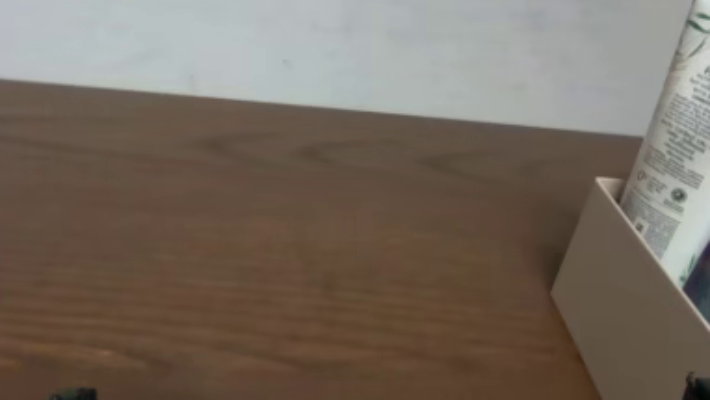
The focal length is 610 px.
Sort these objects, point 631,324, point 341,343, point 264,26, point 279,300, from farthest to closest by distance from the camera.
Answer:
point 264,26, point 279,300, point 341,343, point 631,324

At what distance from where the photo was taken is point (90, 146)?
1.627 ft

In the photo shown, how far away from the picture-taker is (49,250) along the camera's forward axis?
0.377 metres

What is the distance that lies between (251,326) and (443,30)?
37.0 centimetres

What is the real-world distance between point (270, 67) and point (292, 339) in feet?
1.098

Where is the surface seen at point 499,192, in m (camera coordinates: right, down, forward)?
(0.124, -0.006, 0.516)

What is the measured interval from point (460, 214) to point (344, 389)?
0.680 feet

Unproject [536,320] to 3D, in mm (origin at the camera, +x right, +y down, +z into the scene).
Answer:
(114, 76, 376)

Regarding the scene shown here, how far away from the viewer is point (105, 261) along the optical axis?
37.5 centimetres

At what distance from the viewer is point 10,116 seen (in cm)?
52.3

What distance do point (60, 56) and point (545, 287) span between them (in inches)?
19.02

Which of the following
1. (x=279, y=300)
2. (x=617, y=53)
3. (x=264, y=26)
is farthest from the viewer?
(x=617, y=53)

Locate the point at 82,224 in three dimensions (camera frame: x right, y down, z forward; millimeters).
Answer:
(-179, 16, 403)

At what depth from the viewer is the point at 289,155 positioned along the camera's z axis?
20.63 inches

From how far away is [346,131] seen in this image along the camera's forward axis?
0.580 metres

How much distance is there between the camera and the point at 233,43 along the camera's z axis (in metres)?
0.582

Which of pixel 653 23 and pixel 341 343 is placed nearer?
pixel 341 343

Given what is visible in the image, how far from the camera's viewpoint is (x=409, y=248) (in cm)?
42.7

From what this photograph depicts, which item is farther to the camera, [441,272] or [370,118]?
[370,118]

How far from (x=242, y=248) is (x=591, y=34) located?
42.0 cm

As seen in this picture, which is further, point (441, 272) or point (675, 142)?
point (441, 272)

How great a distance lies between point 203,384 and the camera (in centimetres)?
30.3

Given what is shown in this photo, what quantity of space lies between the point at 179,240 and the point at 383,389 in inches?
6.78
